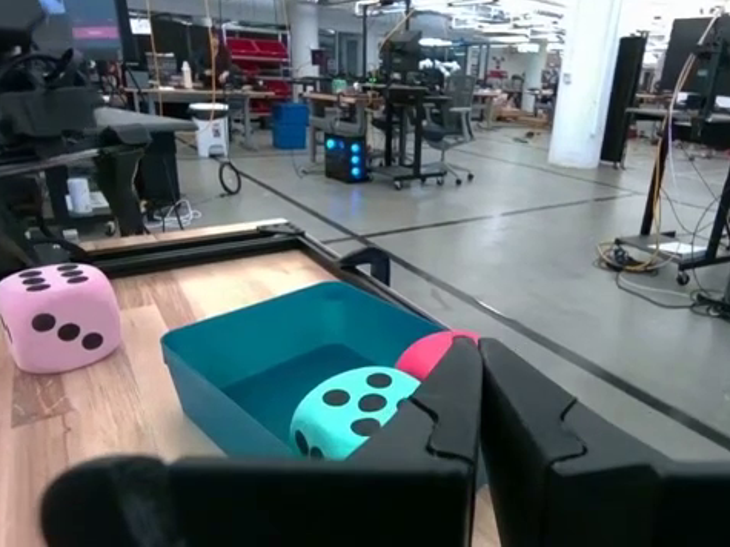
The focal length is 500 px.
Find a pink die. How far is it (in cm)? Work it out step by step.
Position in the image: (54, 300)
Endpoints: (46, 266), (72, 367)
Size in the image = sqrt((72 - 46)^2 + (367 - 266)^2) = 104 px
True size ≈ 9.7 cm
Distance from the camera = focal length * true size / size in the image = 500 * 9.7 / 104 = 46.6 cm
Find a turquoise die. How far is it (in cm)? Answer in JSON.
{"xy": [341, 414], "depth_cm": 29.5}
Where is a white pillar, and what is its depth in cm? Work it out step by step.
Position in the image: (584, 79)
Endpoints: (562, 74), (610, 83)
Size in the image = sqrt((610 - 562)^2 + (83 - 74)^2) = 49 px
True size ≈ 53.2 cm
Distance from the camera = focal length * true size / size in the image = 500 * 53.2 / 49 = 542.9 cm
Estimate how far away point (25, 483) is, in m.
0.335
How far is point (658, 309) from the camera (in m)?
2.664
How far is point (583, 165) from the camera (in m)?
5.860
